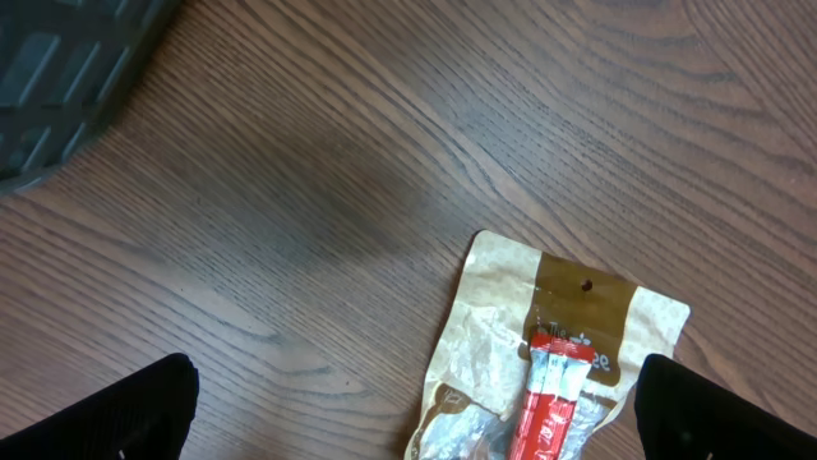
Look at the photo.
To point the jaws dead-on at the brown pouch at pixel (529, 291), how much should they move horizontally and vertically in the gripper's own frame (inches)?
right 2.8 inches, down 2.8 inches
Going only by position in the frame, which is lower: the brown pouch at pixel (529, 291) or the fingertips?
the fingertips
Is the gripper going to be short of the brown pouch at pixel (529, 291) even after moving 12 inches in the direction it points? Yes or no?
no
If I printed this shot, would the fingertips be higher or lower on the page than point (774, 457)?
higher
